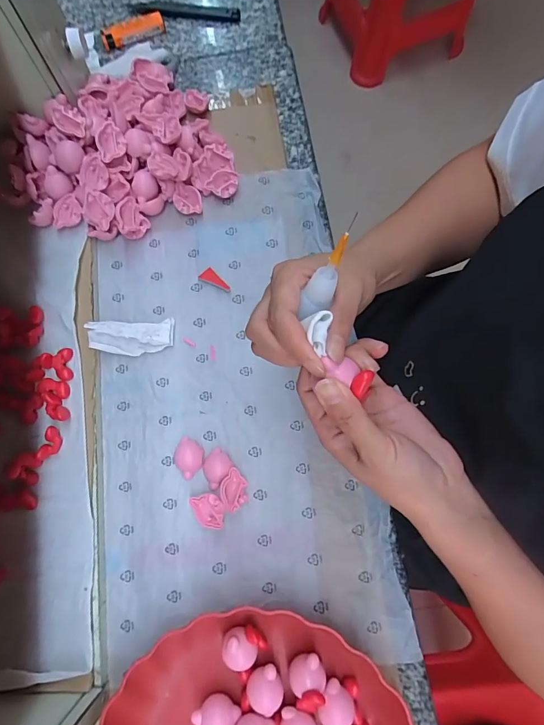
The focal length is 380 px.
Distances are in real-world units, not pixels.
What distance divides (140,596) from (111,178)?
0.403 metres

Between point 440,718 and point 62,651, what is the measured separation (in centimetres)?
52.8

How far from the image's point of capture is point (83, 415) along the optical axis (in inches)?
13.59

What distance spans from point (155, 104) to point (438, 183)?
12.02 inches

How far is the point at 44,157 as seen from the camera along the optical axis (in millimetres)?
382

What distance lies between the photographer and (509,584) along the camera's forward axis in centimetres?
24.0

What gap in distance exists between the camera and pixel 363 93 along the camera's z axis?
156.6cm

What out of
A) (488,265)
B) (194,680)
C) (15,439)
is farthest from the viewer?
(15,439)

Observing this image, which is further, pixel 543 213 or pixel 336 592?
pixel 336 592

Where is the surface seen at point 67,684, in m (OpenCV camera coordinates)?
(-0.167, 0.263, 0.285)

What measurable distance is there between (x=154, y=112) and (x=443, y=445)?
0.429 meters

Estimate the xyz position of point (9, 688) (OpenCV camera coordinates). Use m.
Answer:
(-0.215, 0.267, 0.283)

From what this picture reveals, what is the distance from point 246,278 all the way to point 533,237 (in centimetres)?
24.0

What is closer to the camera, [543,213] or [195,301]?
[543,213]

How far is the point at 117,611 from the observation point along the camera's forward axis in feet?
1.033

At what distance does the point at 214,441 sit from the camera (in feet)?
1.161

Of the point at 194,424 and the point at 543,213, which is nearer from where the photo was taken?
the point at 543,213

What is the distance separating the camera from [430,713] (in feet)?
1.012

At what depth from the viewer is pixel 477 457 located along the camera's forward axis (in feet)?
0.782

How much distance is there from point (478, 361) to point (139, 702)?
0.363 meters

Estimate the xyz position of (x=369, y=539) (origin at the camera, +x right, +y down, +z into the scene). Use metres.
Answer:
(0.084, 0.156, 0.332)

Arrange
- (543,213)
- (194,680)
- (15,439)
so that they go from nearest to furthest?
1. (543,213)
2. (194,680)
3. (15,439)

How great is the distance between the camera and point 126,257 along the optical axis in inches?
15.99
